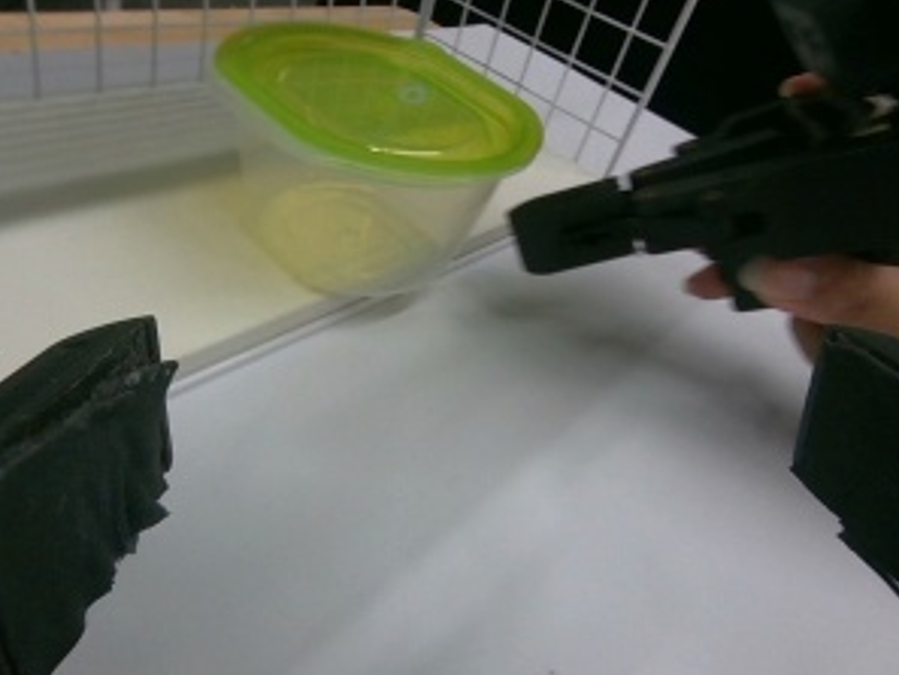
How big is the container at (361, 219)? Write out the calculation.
Physical size: about 9.3 cm
Edge pixels: (215, 60), (467, 228)
Size in pixels = sqrt((467 - 215)^2 + (228 - 60)^2) = 303 px
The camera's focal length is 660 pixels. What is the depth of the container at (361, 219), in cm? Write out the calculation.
Depth = focal length * physical size / size in pixels = 660 * 9.3 / 303 = 20.3 cm
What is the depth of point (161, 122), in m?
0.283
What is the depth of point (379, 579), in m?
0.170
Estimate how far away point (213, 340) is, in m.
0.199
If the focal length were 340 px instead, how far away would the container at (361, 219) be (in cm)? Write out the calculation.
Depth = focal length * physical size / size in pixels = 340 * 9.3 / 303 = 10.4 cm
